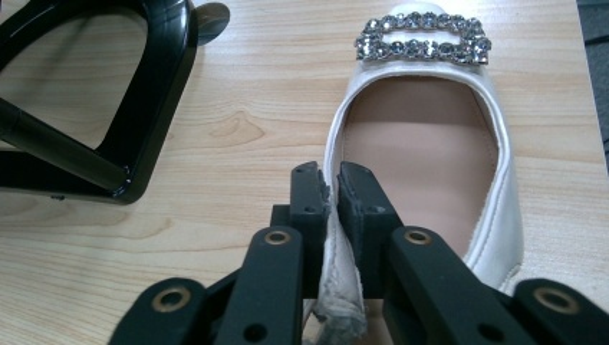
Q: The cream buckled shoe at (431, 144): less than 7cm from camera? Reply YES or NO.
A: NO
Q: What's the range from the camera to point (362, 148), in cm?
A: I'd estimate 16.8cm.
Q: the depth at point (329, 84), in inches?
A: It's 7.7in away.
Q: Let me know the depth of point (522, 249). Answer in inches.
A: That's 5.1in.
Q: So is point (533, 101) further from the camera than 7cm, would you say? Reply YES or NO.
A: YES
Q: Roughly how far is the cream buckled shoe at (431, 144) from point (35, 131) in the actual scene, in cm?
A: Estimated: 19.0cm.
